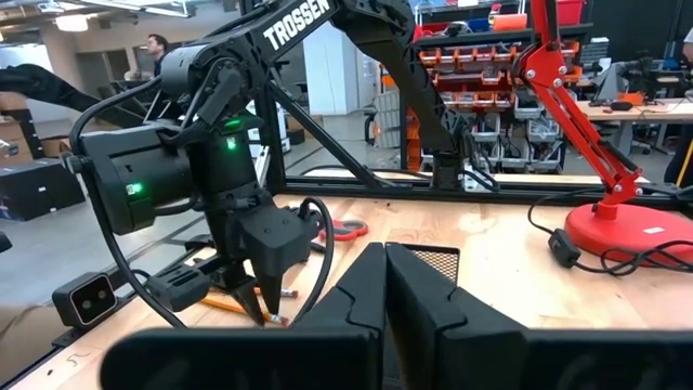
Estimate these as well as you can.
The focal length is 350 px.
Operator: What's the camera's distance to the spot at (393, 121)?
Robot: 2748 millimetres
Operator: does the spot at (431, 59) exceed 5000 millimetres in distance from the camera
Robot: No
Operator: Estimate depth: the spot at (427, 128).
Robot: 603 millimetres
Operator: The spot at (590, 314) is it farther from camera than the spot at (43, 168)?
Robot: No
Operator: Report the depth value at the spot at (335, 304).
Robot: 66 millimetres
Operator: Give the depth of the spot at (463, 185) relative to the camera.
Robot: 666 millimetres
